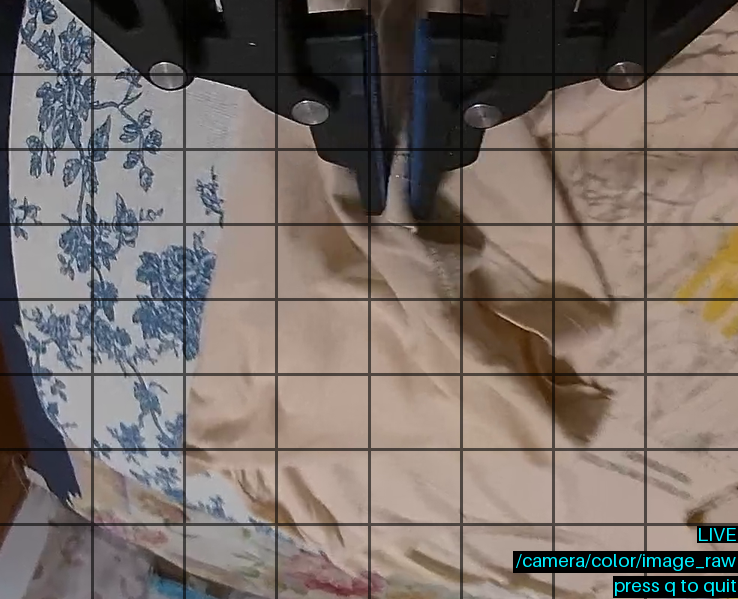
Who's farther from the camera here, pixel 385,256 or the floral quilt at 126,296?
The floral quilt at 126,296.
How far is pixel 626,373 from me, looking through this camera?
16.7 centimetres.
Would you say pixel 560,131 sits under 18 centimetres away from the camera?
Yes.
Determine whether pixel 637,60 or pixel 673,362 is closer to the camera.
Pixel 637,60.
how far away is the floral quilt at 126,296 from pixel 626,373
21.7 centimetres.
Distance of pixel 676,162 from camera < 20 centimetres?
Yes.
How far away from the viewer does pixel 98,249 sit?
17.4 centimetres.
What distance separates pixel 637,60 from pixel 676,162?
7.5 centimetres.
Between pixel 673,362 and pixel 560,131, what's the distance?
11.1 centimetres.
